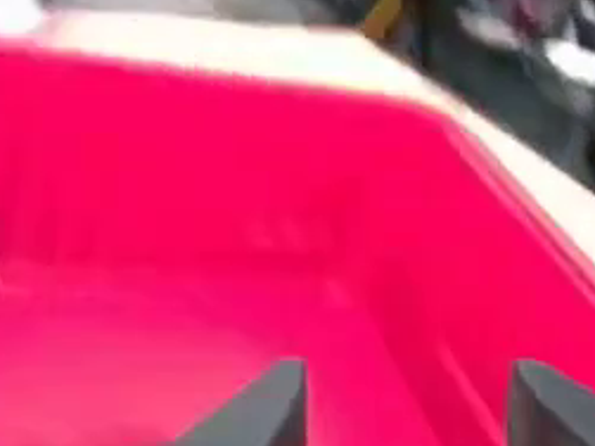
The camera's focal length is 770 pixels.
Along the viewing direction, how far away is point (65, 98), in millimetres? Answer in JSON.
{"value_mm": 532}

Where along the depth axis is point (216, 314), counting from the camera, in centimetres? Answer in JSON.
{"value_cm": 63.2}

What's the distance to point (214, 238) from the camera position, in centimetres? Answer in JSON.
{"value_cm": 63.7}

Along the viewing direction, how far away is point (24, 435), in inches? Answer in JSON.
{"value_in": 19.1}

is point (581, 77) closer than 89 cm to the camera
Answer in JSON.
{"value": false}

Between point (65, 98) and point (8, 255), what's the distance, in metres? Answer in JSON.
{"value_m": 0.134}

